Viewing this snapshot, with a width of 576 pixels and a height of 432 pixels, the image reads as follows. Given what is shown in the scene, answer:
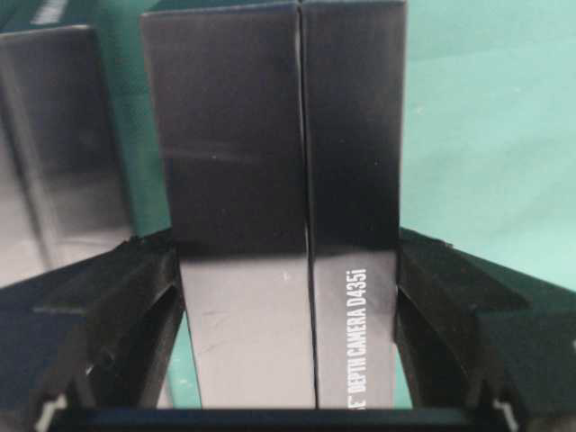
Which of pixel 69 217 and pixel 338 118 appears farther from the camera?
pixel 69 217

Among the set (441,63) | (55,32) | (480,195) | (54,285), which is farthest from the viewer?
(480,195)

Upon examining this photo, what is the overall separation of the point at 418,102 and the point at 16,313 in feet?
0.699

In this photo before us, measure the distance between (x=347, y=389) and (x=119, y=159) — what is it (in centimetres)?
8.4

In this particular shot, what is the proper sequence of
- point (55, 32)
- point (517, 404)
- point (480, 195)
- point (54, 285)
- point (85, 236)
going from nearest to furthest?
point (517, 404), point (54, 285), point (55, 32), point (85, 236), point (480, 195)

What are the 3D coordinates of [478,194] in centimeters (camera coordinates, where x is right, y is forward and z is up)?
(10.2, 30.5, 0.8)

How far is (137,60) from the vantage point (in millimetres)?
215

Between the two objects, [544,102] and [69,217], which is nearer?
[69,217]

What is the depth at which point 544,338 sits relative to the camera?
9.0 cm

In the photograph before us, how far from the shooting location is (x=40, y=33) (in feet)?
0.432

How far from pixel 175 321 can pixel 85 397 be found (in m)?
0.049

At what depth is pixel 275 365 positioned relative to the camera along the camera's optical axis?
0.147 metres

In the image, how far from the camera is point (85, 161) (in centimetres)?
14.7

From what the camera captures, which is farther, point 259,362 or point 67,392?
point 259,362

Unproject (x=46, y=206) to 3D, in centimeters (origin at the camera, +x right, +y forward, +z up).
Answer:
(-6.1, 14.9, 0.1)

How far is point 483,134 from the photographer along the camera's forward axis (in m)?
0.288

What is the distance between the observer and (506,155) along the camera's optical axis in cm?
29.8

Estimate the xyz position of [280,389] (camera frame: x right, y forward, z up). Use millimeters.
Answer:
(-1, 150, -46)

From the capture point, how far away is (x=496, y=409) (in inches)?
3.50

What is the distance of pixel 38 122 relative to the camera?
14.0cm

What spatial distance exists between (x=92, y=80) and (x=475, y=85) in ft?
0.629

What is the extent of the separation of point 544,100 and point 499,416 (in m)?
0.239
